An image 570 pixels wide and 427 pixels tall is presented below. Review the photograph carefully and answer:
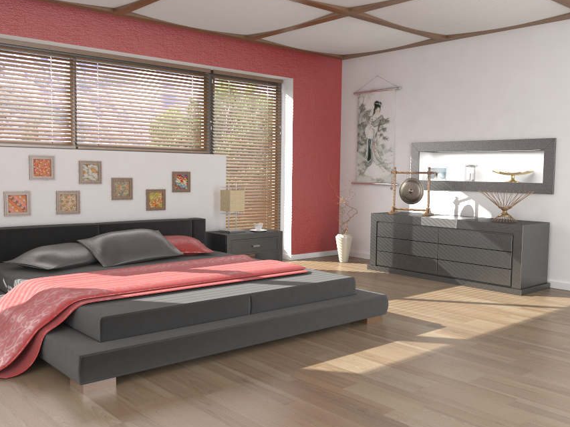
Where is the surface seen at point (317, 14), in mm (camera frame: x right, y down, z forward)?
(273, -1697, 5047)

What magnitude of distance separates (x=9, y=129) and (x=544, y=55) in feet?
15.6

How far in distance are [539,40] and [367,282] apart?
274cm

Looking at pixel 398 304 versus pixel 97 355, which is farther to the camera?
pixel 398 304

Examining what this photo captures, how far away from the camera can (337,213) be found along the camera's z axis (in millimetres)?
7401

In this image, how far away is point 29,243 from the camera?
4718mm

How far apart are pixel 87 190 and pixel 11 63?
4.03 feet

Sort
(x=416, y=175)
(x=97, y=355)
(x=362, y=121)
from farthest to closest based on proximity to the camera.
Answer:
1. (x=362, y=121)
2. (x=416, y=175)
3. (x=97, y=355)

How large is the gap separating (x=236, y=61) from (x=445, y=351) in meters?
4.00

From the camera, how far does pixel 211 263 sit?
4.47 metres

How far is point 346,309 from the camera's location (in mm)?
3843

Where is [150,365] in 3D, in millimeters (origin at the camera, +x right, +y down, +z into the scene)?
(-666, 751, 2933)

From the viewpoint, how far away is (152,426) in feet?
7.86

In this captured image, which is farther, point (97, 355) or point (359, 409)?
point (97, 355)

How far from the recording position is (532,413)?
8.38ft

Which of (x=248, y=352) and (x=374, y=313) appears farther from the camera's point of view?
(x=374, y=313)

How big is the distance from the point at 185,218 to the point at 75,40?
73.0 inches

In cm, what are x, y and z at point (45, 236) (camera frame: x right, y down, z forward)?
(-192, 19, 480)

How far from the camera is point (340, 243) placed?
6.74 m

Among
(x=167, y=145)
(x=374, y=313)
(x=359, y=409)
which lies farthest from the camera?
(x=167, y=145)

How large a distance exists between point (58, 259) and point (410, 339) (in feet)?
8.22

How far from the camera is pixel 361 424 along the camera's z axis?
2.43m

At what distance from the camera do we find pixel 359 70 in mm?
7089
